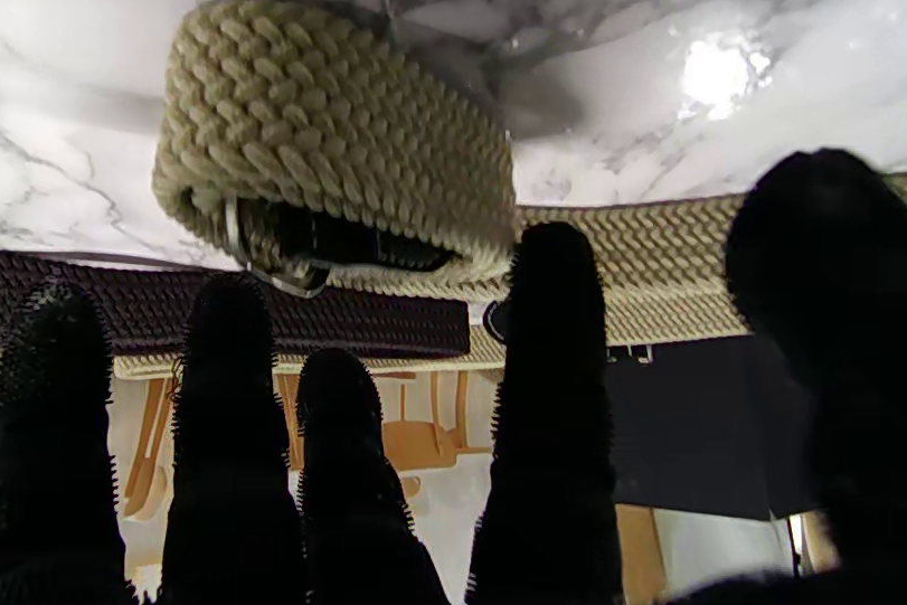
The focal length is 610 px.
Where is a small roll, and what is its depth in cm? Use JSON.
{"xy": [336, 134], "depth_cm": 9.7}
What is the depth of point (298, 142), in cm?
9.5
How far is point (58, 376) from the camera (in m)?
0.100
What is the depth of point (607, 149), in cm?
16.8
